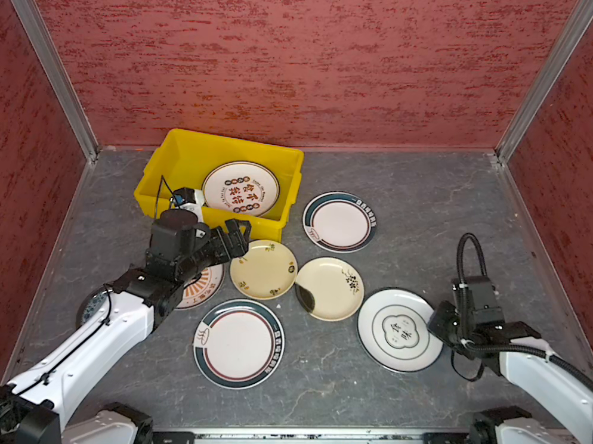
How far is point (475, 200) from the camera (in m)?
1.142
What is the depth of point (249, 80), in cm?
109.6
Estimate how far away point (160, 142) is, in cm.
111.8
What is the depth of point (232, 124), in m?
1.219
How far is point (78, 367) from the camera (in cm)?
47.0
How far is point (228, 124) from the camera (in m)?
1.214
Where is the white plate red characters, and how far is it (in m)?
(240, 188), 1.130 m
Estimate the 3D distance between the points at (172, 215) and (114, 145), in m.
0.718
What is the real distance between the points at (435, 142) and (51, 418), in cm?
115.0
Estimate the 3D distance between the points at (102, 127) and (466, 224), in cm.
102.0
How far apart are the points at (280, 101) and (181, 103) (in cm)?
26.6
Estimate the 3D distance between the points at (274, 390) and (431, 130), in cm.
81.9
